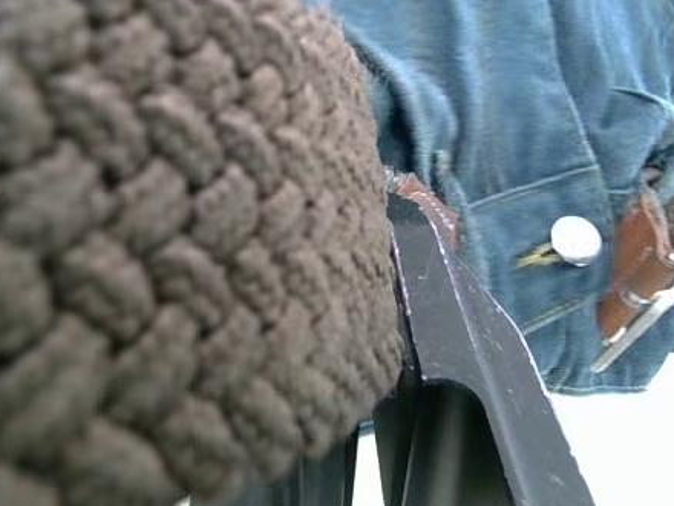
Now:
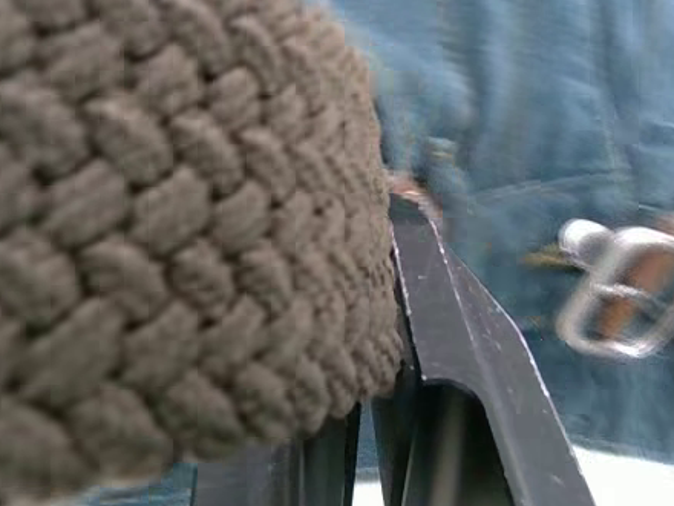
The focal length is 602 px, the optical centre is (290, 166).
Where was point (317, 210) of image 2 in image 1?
moved
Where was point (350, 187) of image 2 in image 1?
moved
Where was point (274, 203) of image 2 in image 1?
moved
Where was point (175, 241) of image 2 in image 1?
moved
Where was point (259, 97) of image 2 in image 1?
moved
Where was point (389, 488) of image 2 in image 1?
on the gripper
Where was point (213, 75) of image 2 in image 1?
moved
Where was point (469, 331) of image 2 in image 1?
on the gripper
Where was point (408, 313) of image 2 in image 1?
on the gripper
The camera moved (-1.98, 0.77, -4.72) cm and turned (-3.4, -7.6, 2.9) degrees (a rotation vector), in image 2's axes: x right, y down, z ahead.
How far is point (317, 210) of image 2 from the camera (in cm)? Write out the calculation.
In image 1: it moved, so can't triangulate
Estimated depth ≈ 5.8 cm
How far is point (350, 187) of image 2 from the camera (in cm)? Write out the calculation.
In image 1: it moved, so can't triangulate
Estimated depth ≈ 6.3 cm
